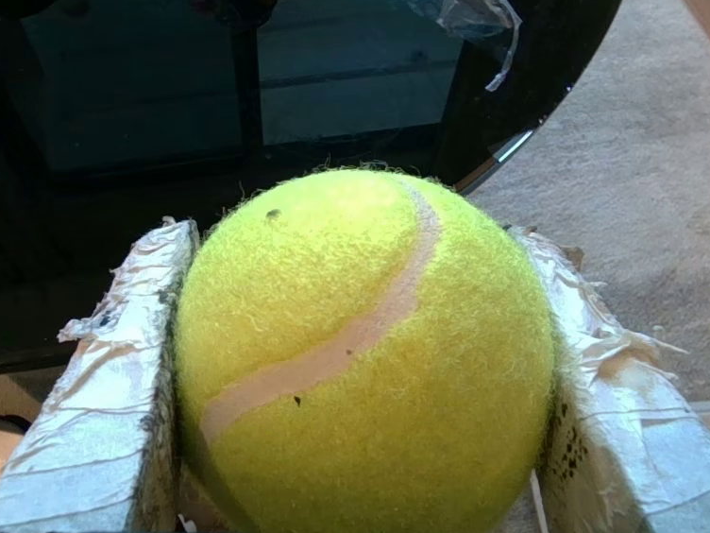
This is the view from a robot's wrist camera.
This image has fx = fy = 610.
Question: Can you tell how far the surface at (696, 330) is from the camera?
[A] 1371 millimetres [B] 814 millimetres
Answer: B

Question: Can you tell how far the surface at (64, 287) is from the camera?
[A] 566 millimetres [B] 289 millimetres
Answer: B

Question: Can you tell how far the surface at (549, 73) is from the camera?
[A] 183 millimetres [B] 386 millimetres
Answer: B

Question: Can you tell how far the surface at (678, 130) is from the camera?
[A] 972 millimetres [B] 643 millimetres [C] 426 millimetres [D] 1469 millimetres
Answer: A

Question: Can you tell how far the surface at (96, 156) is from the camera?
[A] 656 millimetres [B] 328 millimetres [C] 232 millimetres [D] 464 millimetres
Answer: B

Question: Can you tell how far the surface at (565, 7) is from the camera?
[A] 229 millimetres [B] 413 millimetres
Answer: B

